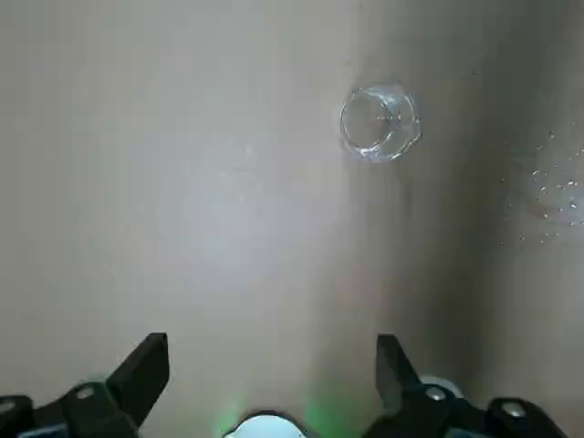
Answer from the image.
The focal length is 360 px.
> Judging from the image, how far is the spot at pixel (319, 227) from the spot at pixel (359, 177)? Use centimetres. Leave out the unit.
10.4
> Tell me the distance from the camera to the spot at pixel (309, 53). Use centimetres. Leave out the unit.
51.3
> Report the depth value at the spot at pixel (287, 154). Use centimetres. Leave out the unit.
55.7
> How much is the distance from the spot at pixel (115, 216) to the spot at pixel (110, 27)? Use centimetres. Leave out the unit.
29.0
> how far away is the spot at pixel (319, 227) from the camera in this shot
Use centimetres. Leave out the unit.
58.9
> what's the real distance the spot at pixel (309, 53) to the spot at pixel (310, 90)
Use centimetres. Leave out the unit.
5.2
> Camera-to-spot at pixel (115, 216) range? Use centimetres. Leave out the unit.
59.9
